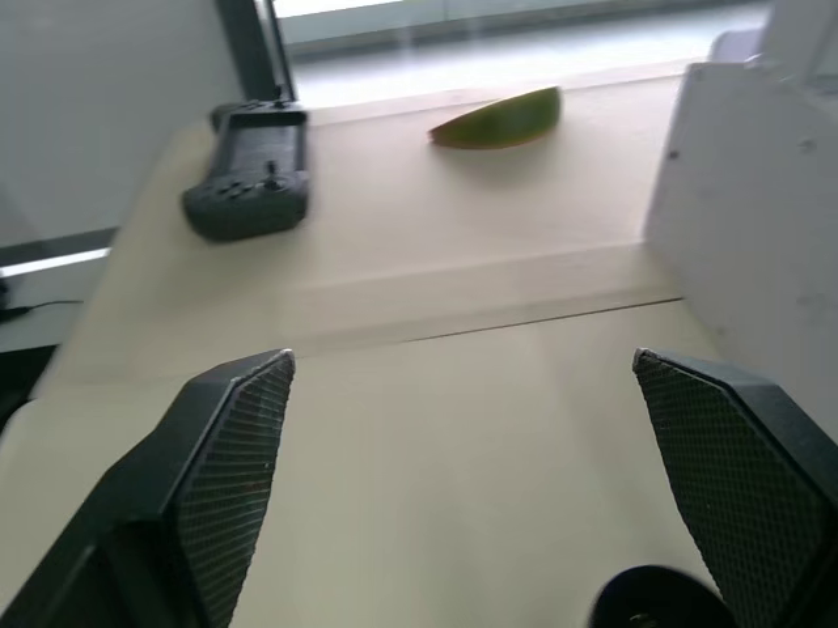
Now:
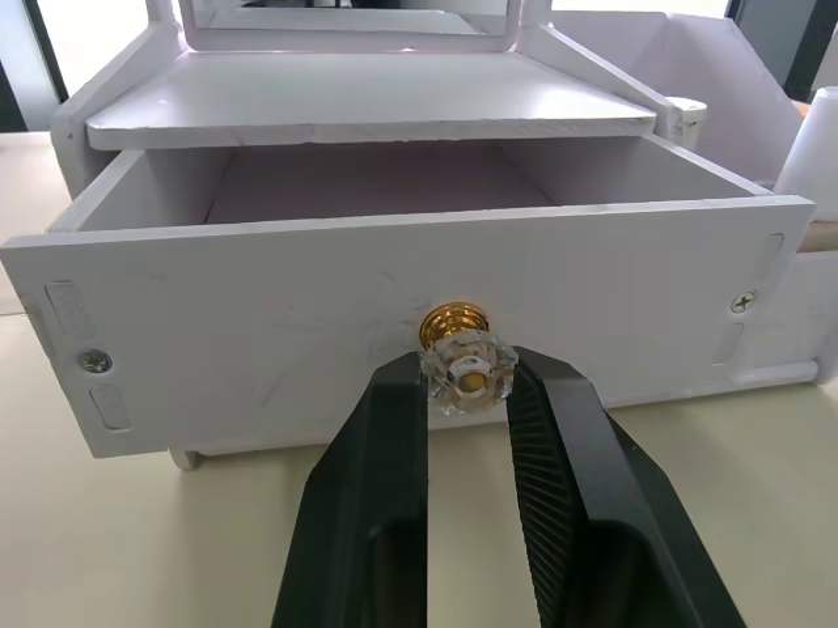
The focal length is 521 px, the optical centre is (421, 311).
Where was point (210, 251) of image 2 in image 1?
out of view
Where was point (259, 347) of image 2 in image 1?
out of view
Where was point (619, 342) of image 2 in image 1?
out of view
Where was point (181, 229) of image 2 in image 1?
out of view
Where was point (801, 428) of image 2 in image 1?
out of view
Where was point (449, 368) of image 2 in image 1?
out of view
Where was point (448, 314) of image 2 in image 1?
out of view
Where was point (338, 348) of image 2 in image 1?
out of view
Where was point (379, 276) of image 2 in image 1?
out of view
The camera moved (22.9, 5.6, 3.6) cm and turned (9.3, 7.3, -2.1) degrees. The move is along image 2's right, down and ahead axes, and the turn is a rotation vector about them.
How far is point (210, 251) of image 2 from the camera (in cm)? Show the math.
In image 1: out of view, so can't triangulate
Depth ≈ 8.3 cm
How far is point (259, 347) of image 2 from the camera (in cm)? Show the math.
In image 1: out of view, so can't triangulate
Depth ≈ 9.6 cm
